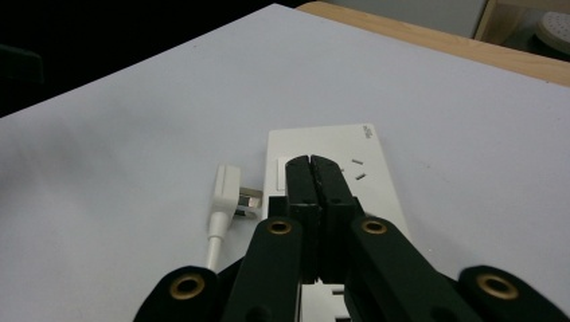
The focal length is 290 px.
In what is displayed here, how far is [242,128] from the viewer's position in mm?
280

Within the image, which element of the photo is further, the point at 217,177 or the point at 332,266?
the point at 217,177

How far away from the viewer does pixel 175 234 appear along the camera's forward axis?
0.206m

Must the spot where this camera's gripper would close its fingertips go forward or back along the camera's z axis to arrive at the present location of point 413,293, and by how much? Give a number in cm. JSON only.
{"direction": "back", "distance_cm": 6.3}

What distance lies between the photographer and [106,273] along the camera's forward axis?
0.191 metres

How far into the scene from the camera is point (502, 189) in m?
0.205

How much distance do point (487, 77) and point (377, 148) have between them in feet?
0.605

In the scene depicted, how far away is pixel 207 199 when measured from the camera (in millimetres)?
225

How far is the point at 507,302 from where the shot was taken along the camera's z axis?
0.050 meters

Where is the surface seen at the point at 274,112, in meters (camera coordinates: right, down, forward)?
(-0.010, -0.049, 0.293)

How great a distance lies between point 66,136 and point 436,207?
349 millimetres

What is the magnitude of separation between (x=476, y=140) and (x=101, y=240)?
302 mm

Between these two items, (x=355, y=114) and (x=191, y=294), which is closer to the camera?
(x=191, y=294)

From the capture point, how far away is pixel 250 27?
444 millimetres

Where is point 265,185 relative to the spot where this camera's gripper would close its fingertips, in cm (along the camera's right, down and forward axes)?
(-2.2, 1.1, 8.6)

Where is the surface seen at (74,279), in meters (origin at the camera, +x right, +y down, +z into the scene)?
(-0.137, 0.078, 0.190)

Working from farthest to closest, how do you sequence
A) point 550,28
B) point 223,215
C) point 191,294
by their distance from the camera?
point 550,28 > point 223,215 > point 191,294

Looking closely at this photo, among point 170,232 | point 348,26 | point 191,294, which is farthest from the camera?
point 348,26

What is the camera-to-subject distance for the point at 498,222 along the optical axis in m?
0.189

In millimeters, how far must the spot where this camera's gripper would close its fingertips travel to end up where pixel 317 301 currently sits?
70

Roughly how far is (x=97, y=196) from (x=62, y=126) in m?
0.130

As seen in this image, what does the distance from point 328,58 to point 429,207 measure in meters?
0.226

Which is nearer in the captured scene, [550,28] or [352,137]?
[352,137]

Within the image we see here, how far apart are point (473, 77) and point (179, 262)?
0.326 metres

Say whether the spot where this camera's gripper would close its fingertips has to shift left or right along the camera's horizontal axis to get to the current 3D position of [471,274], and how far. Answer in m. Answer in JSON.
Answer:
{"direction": "right", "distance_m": 0.028}

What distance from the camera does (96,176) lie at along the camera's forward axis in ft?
0.834

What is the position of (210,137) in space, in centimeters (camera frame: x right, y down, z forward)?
(-7.0, -2.2, 27.5)
